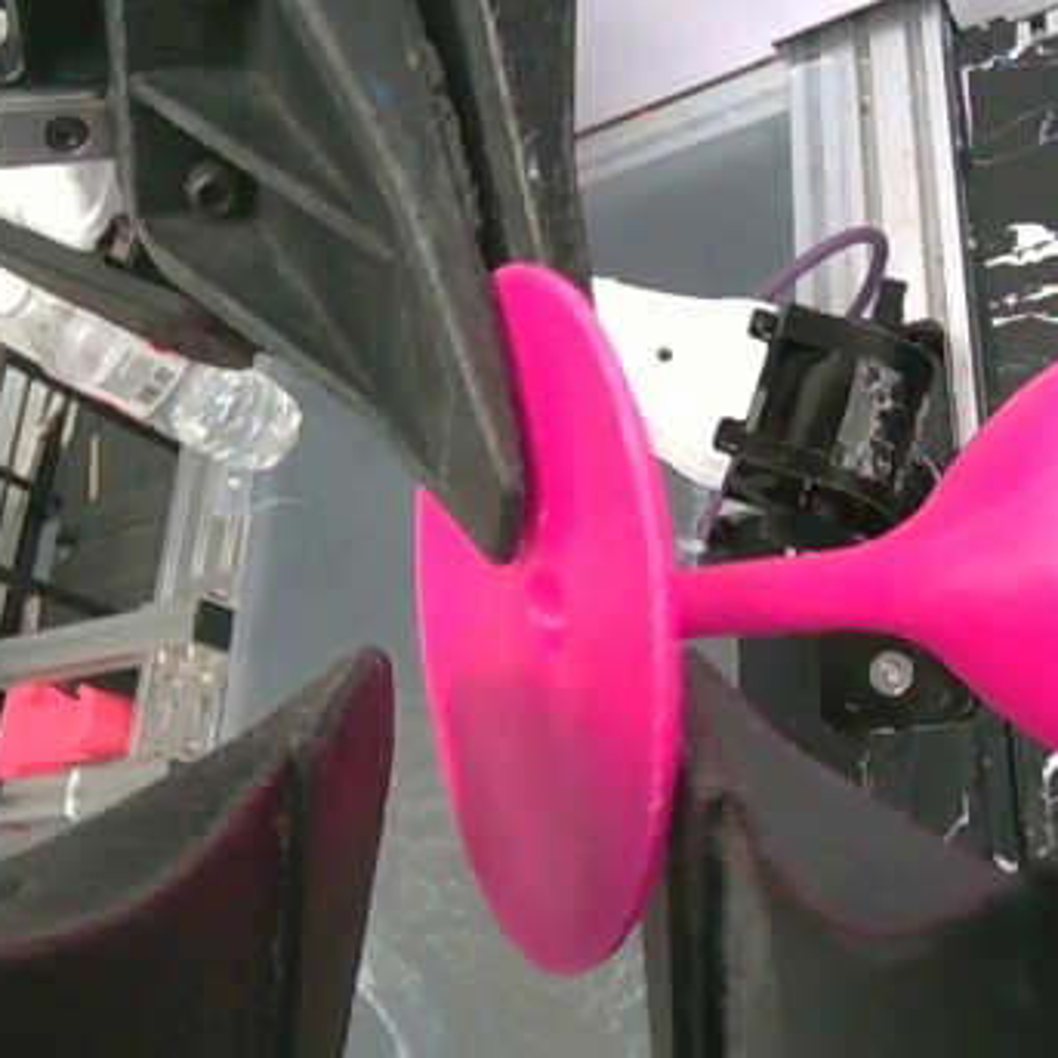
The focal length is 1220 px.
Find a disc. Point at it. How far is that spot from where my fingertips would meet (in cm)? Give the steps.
Where the fingertips would meet: pixel (509, 663), depth ≈ 14.9 cm
Disc: pixel (550, 652), depth ≈ 13.0 cm
Forward = object depth - fingertip depth = 13.0 - 14.9 = -1.9 cm
Right of the fingertips ≈ 0.5 cm
Down from the fingertips ≈ -0.3 cm
Straight-line distance = sqrt(forward^2 + right^2 + down^2) = sqrt((-1.9)^2 + 0.5^2 + (-0.3)^2) = 2.0 cm
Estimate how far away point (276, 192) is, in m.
0.164
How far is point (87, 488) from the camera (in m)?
2.352
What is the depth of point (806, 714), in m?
0.560
